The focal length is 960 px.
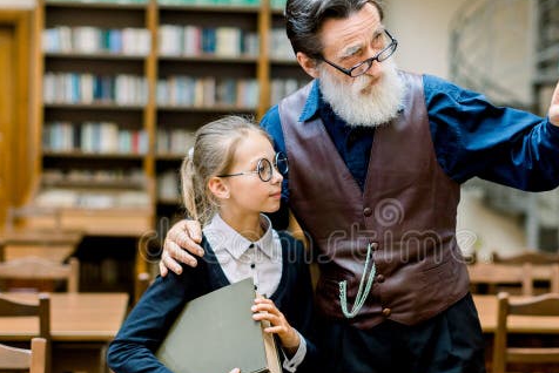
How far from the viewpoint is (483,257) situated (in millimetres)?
9951

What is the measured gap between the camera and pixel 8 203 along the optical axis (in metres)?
9.13

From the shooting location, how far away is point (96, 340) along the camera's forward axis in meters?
3.44

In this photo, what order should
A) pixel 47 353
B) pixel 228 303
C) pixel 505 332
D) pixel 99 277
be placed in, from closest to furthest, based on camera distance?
1. pixel 228 303
2. pixel 47 353
3. pixel 505 332
4. pixel 99 277

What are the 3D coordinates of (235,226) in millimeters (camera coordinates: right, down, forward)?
(-91, 84, 2007)

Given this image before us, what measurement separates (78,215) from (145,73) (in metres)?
1.86

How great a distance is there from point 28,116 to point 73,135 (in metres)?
0.51

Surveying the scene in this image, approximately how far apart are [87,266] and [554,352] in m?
6.21

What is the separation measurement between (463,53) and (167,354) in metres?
8.28

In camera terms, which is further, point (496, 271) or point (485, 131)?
point (496, 271)

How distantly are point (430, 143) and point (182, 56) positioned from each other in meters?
7.16

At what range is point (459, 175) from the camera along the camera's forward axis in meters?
2.01

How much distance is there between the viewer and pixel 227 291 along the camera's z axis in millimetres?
1818

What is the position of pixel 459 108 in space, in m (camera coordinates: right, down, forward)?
(0.37, -0.16, 1.98)

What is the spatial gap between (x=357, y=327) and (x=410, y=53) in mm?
7879

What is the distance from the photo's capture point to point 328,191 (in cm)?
202

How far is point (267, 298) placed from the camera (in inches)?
75.4

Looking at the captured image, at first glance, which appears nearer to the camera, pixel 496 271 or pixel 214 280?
pixel 214 280

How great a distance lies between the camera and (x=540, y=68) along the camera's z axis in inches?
377

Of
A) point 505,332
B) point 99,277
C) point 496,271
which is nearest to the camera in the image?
point 505,332

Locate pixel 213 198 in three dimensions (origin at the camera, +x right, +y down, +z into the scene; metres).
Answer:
(-0.14, 0.03, 2.04)

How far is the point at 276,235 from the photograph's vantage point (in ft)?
6.73

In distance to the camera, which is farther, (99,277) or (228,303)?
(99,277)
